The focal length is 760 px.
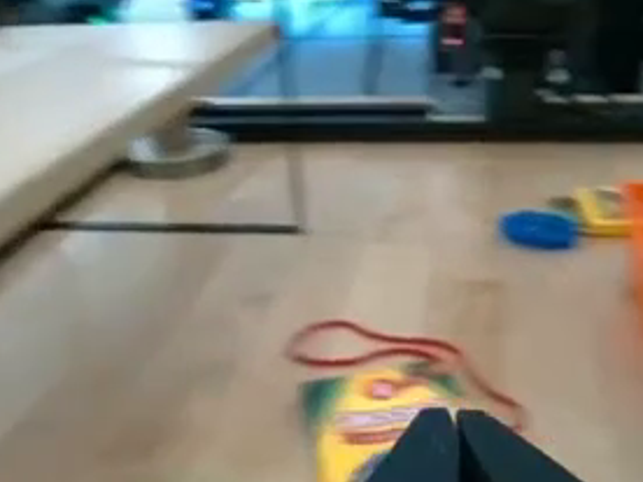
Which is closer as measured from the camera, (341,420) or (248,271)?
(341,420)

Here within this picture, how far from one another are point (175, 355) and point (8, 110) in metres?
0.156

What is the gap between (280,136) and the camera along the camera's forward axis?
731 mm

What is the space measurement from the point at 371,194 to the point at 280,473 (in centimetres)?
31.1

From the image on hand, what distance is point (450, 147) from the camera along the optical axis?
68.2cm

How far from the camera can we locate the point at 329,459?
11.99 inches

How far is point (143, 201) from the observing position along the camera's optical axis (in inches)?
24.18

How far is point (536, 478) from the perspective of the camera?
7.8 centimetres

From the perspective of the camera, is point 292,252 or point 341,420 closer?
point 341,420

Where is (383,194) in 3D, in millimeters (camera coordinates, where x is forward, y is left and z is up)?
(590, -49, 35)

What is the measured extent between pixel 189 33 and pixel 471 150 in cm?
30.4

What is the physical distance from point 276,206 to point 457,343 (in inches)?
9.13

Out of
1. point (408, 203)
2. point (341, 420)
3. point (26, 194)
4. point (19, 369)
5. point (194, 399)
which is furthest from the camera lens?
point (408, 203)

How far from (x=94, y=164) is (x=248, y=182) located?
1.175 feet

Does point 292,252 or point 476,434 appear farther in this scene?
point 292,252

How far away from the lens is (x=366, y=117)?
2.396ft

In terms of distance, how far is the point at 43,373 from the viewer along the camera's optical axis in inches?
15.85

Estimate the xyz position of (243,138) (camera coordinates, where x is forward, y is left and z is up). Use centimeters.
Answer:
(74.0, 7.3, 9.7)

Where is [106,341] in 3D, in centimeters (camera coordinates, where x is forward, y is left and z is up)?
(42.7, 11.9, -5.6)

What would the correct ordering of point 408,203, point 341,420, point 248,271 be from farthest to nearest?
1. point 408,203
2. point 248,271
3. point 341,420

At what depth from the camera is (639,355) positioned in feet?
1.220

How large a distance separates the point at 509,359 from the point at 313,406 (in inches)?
4.23

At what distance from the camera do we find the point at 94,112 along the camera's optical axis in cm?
29.8
